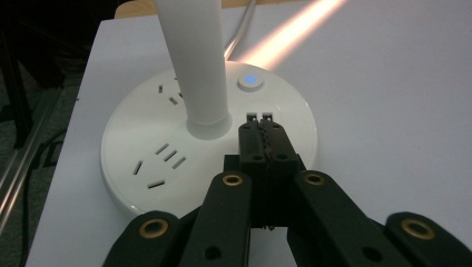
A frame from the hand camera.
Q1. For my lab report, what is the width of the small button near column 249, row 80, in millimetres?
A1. 15 mm

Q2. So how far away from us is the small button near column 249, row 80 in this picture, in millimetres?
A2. 151 mm

